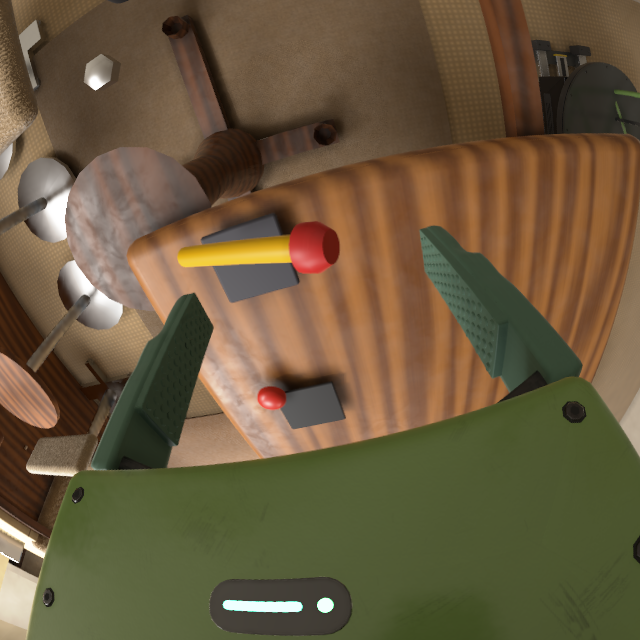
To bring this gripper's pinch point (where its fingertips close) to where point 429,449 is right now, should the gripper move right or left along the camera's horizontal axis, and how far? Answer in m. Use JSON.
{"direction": "right", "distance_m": 0.021}

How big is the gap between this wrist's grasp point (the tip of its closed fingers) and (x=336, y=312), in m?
0.284

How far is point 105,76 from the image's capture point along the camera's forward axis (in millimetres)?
208

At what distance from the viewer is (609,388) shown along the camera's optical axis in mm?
1902

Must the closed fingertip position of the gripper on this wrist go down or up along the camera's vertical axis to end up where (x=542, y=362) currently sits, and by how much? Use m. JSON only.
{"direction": "down", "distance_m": 0.027}

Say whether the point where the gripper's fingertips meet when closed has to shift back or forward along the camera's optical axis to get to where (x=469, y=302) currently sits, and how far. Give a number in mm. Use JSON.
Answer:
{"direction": "back", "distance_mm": 51}

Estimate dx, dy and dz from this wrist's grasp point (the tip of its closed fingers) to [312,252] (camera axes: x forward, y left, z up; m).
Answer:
(0.060, 0.000, 0.025)

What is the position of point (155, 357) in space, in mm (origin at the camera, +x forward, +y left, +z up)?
(108, 60, -14)

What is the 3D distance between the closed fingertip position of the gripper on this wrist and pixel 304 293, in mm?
265

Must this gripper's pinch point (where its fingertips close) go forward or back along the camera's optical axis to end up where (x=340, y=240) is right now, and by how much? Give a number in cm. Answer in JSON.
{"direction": "forward", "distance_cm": 22.5}

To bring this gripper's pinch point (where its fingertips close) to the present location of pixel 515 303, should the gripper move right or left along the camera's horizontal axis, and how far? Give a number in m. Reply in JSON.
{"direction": "right", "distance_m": 0.058}

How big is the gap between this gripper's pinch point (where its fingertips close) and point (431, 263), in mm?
54

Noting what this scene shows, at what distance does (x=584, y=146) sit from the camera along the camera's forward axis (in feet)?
0.958

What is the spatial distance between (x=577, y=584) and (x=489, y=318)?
0.070 meters

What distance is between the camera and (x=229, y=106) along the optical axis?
34.07 inches

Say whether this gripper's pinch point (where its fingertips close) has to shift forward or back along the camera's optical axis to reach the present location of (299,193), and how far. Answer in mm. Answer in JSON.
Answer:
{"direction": "forward", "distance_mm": 193}

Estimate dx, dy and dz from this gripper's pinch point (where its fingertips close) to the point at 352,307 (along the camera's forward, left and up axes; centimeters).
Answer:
(27.9, -4.7, -0.1)

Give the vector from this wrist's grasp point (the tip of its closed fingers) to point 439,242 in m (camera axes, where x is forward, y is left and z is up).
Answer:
(-0.027, -0.051, 0.012)

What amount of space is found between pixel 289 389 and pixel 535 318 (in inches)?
18.19

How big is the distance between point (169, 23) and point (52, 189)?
72.9 centimetres
